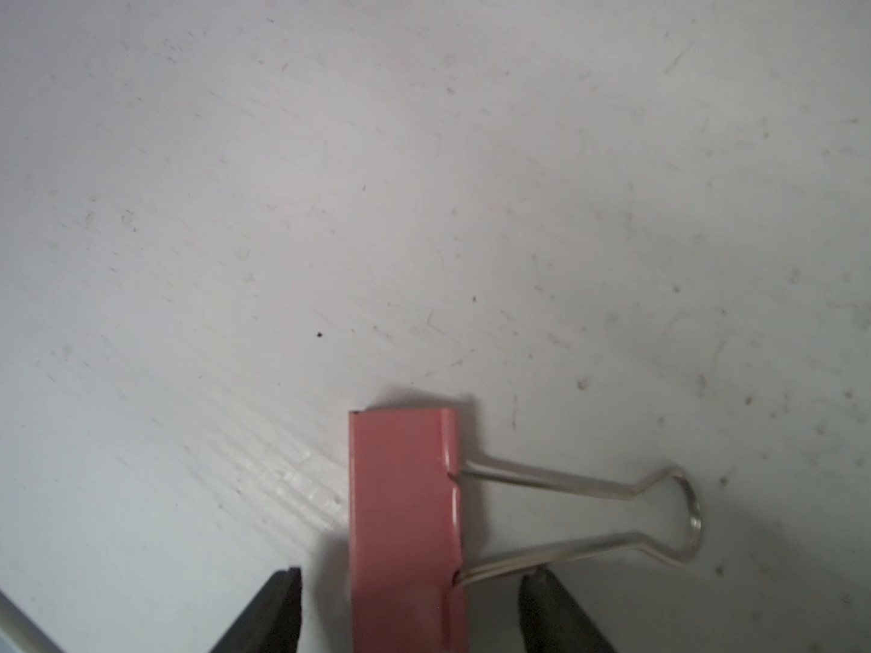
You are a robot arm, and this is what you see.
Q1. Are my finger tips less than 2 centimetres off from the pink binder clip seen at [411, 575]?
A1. Yes

